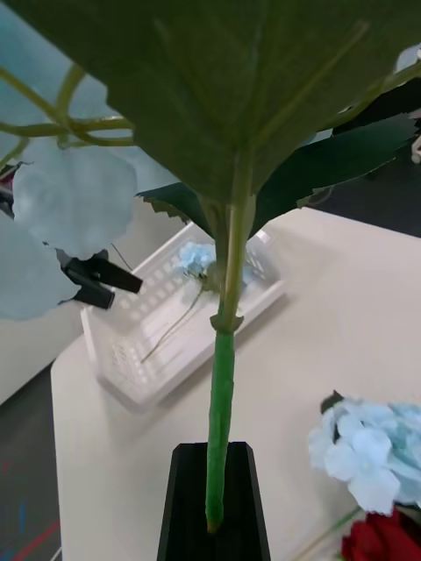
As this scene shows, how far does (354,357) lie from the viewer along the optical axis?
0.465 m

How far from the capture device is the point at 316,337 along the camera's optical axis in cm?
52.0

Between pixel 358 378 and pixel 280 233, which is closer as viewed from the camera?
pixel 358 378

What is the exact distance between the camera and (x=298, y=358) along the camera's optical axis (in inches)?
20.09

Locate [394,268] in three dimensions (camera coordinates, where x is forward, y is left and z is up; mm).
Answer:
(529, -291, 20)

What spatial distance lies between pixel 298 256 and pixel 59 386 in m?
0.629

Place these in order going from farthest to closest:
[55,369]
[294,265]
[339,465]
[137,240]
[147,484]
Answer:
[137,240] → [55,369] → [294,265] → [147,484] → [339,465]

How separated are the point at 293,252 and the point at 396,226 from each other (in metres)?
1.161

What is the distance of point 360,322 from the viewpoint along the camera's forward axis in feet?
1.637

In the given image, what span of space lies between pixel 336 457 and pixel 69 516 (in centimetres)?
46.2

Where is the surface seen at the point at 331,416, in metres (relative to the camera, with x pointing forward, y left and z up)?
(0.337, -0.123, -0.133)

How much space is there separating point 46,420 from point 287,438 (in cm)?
197.0

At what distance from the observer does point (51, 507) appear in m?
1.526

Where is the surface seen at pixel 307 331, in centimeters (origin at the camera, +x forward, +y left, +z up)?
(53.7, -15.8, -7.8)

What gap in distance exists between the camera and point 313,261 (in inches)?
25.21

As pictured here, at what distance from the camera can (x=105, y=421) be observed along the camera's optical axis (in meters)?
0.647

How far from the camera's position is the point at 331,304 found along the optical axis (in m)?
0.549

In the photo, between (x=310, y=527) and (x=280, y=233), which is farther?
(x=280, y=233)

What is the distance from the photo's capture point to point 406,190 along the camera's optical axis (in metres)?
1.718

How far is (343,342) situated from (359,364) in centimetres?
4.3

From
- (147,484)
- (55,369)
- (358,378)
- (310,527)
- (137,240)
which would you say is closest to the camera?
(310,527)

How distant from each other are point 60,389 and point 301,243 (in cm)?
63.9

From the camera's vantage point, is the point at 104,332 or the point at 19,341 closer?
the point at 104,332
